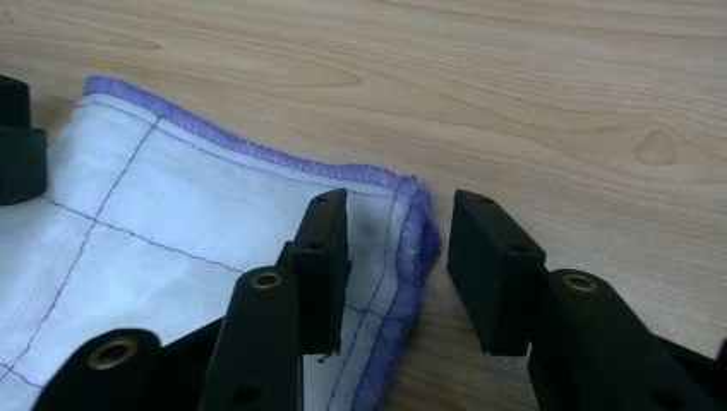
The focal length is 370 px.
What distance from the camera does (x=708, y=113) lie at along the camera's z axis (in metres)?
0.126

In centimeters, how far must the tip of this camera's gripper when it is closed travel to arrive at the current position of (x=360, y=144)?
3.7

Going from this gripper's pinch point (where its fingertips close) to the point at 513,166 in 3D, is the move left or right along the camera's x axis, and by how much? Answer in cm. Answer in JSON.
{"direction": "right", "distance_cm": 4.1}

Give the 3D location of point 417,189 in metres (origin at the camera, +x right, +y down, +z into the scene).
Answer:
(0.016, -0.005, 0.111)

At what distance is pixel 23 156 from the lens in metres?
0.117

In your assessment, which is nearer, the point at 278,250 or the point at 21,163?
the point at 278,250

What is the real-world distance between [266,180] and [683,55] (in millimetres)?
158

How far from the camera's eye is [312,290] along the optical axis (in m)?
0.072

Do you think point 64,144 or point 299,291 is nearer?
point 299,291

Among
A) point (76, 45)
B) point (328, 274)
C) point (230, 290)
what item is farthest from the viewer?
point (76, 45)

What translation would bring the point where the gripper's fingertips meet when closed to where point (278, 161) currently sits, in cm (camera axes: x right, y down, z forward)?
(-3.8, -2.2, 1.7)

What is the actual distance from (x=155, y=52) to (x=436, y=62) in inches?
4.99

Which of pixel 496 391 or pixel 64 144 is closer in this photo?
pixel 496 391

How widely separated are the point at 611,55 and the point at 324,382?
15.4cm

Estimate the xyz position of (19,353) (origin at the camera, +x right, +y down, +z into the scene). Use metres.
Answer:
(-0.102, 0.044, 0.110)

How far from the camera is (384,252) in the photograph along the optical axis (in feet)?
0.322

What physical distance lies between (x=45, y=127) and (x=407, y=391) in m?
0.174

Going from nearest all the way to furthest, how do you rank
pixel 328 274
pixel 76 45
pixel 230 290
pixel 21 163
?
pixel 328 274
pixel 230 290
pixel 21 163
pixel 76 45

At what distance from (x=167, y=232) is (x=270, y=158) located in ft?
0.142

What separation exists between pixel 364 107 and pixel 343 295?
3.15 inches

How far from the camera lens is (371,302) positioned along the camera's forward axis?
97 mm

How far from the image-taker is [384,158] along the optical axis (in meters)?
0.130

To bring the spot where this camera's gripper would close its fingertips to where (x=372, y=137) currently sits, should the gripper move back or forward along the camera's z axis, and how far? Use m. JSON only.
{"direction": "forward", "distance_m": 0.022}

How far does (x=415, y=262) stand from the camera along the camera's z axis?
10.8 centimetres

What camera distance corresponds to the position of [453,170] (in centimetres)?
12.5

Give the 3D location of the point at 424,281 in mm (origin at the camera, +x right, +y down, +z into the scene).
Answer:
(18, 22, 109)

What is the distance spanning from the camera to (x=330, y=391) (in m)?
0.093
